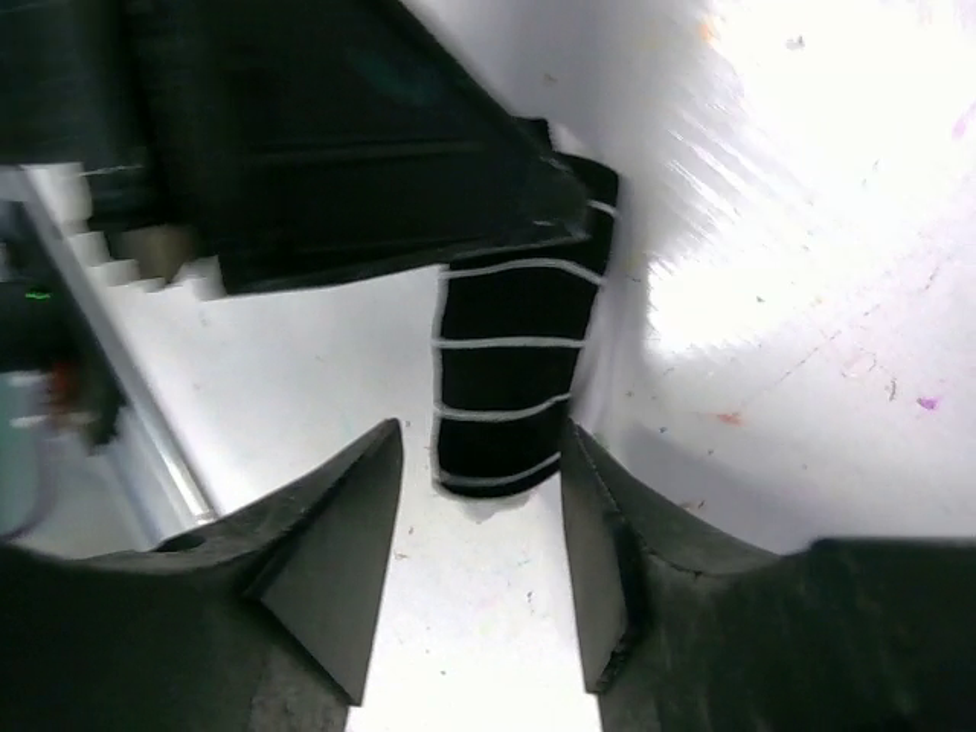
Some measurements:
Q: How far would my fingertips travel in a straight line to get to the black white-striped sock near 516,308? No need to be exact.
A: Measured from the fingertips, the black white-striped sock near 516,308 is 3cm away.
